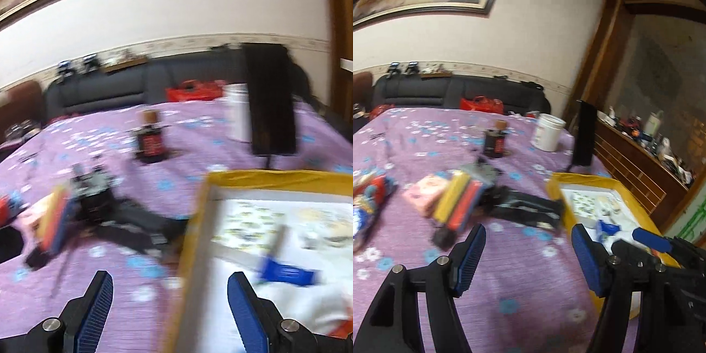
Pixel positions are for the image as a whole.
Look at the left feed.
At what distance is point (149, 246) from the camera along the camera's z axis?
0.256 metres

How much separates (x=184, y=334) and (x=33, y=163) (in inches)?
21.35

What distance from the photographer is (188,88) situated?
4.148 feet

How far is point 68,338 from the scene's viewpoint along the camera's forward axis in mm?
63

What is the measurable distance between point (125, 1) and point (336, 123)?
1.580 metres

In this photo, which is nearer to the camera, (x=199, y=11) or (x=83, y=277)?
(x=83, y=277)

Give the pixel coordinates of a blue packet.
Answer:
(288, 275)

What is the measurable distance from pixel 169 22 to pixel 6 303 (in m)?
1.819

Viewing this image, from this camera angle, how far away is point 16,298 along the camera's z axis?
0.731 feet

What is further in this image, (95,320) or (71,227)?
(71,227)

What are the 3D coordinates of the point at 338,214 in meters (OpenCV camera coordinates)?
(0.195, 0.039, 0.253)

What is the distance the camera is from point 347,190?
286 mm

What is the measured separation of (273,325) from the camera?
0.232 feet

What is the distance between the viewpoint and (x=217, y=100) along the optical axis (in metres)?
0.748

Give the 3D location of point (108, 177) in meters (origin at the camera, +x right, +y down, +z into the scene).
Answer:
(-0.091, 0.000, 0.330)

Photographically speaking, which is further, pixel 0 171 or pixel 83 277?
pixel 0 171

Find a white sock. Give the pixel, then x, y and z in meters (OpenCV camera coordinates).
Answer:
(327, 295), at (0.109, 0.080, 0.138)

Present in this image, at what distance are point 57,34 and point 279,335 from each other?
218.4cm

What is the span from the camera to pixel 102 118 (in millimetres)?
765

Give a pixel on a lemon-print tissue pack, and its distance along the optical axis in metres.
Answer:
(248, 229), 0.247 metres
